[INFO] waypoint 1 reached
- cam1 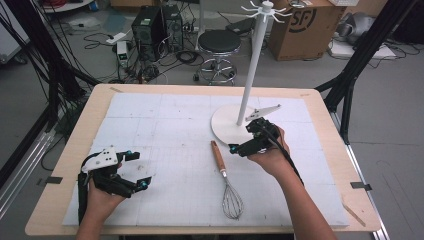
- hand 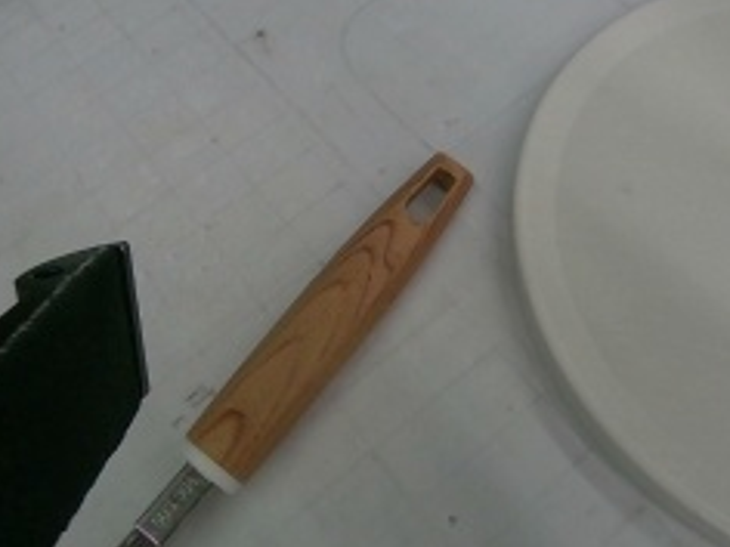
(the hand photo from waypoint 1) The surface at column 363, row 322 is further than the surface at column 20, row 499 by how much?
5.1 inches
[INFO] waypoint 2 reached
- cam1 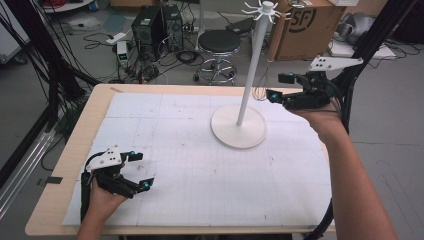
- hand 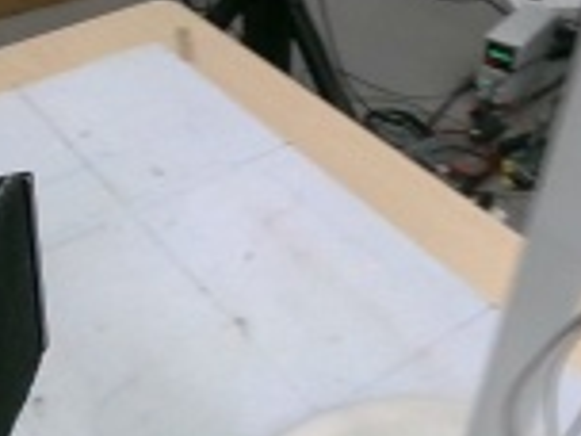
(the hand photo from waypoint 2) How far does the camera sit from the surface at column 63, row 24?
80.1 inches
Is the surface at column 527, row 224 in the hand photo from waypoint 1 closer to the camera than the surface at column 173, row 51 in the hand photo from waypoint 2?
yes
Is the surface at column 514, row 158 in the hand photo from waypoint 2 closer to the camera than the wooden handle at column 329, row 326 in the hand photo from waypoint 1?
no
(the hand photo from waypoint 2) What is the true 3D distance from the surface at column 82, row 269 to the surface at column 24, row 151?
5.4 inches
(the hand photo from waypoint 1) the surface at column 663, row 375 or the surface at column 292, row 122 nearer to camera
the surface at column 663, row 375
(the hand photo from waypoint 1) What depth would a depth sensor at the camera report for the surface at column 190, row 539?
7.5 inches
